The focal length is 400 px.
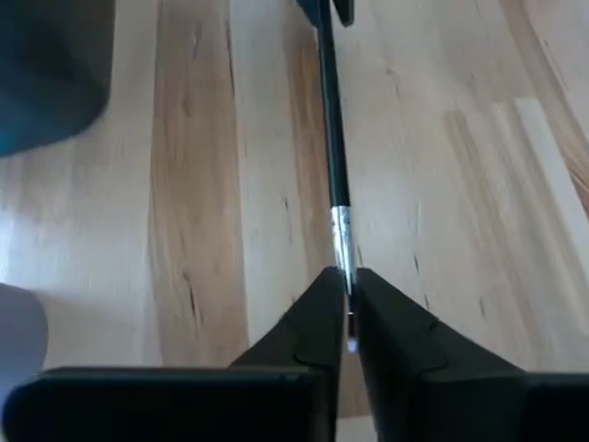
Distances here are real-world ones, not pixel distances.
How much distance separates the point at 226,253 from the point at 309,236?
0.036 meters

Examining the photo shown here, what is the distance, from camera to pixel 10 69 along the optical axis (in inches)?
6.62

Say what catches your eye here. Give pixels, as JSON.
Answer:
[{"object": "silver ferrule", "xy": [342, 233]}]

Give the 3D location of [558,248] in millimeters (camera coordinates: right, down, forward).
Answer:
(96, 10, 139)

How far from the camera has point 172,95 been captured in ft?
0.684

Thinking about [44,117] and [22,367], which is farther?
[44,117]

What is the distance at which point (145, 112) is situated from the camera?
0.684 feet

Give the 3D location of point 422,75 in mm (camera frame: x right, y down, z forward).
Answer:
(58, -66, 178)

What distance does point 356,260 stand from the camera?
0.507 ft

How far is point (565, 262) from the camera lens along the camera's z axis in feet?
0.449

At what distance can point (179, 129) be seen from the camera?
19.9 cm

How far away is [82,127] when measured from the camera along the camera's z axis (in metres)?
0.210

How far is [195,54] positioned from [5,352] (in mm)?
164

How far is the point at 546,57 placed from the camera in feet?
0.550

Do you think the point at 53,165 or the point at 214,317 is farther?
the point at 53,165

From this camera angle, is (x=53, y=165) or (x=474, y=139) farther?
(x=53, y=165)

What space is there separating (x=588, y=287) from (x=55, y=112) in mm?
238

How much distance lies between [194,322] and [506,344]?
11.6 cm
